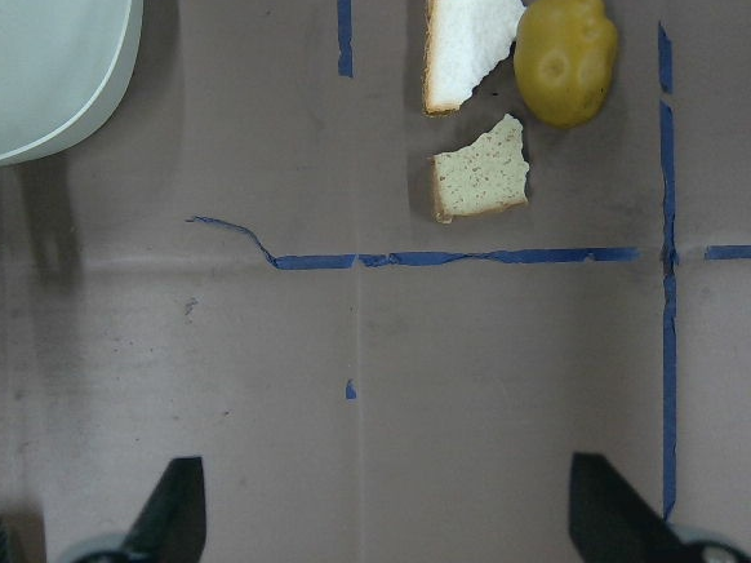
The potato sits 0.323 m from the gripper's fingertips.
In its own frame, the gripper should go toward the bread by 0.077 m to the right and 0.181 m up.
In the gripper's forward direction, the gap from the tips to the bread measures 0.284 m.
